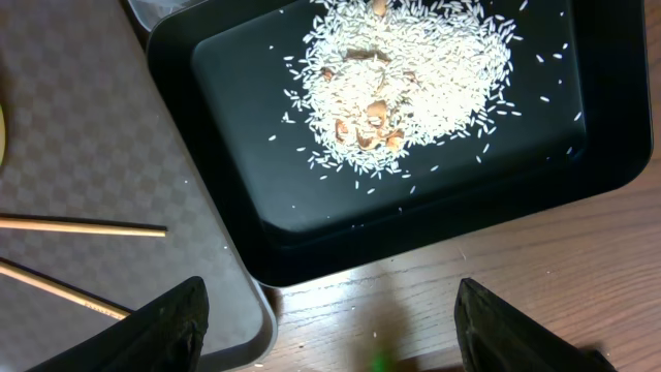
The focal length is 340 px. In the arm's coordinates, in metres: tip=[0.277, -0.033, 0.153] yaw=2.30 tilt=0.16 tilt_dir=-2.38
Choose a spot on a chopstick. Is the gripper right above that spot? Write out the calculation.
Chopstick: pixel (49, 288)
Going straight down, the gripper lands at: (329, 171)
Gap right in the image ~ -0.247 m
Gap up in the image ~ -0.109 m
Image right, in the arm's axes = (cos(yaw), sin(yaw)) = (cos(2.30), sin(2.30)) = (-0.666, 0.746)
Image up, in the arm's axes = (-sin(yaw), cos(yaw)) = (-0.746, -0.666)
Move = gap right * image right + gap up * image up = -0.247 * (-0.666, 0.746) + (-0.109) * (-0.746, -0.666) = (0.246, -0.112) m
New position = tip + move = (0.277, -0.033) + (0.246, -0.112) = (0.523, -0.145) m
Length of the move = sqrt(0.246**2 + (-0.112)**2) = 0.270 m
Lined up (within 0.02 m)? 0.270 >= 0.02, so no
